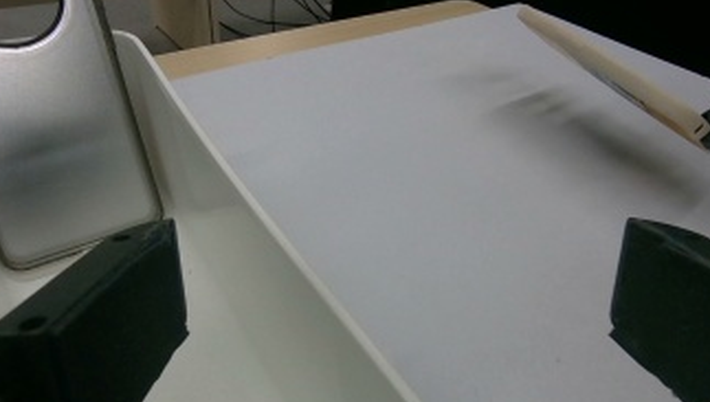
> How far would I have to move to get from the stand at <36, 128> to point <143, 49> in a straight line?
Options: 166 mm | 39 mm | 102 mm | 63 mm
63 mm
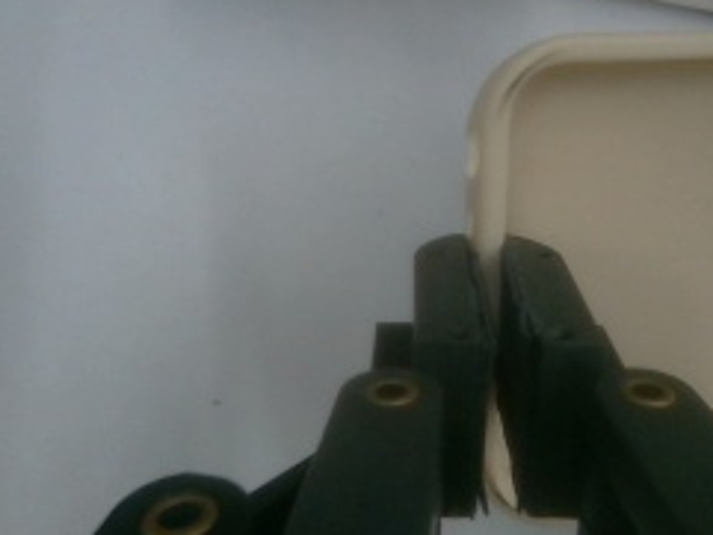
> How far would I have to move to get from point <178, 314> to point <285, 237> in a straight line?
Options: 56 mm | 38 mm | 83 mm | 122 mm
38 mm
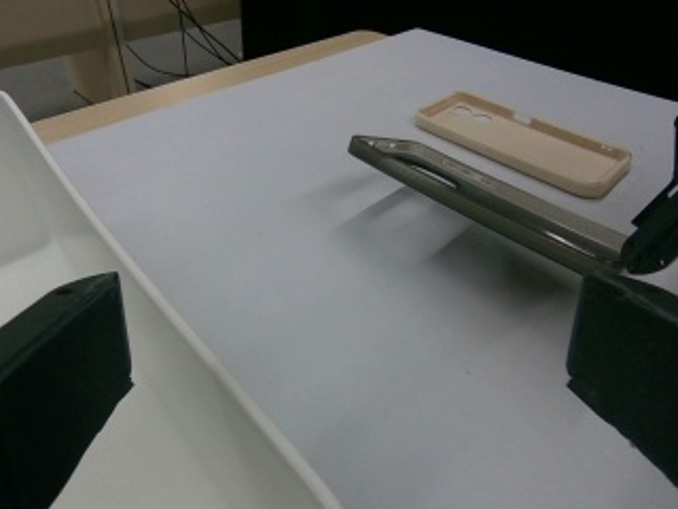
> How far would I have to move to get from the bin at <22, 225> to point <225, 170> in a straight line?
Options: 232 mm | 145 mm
145 mm
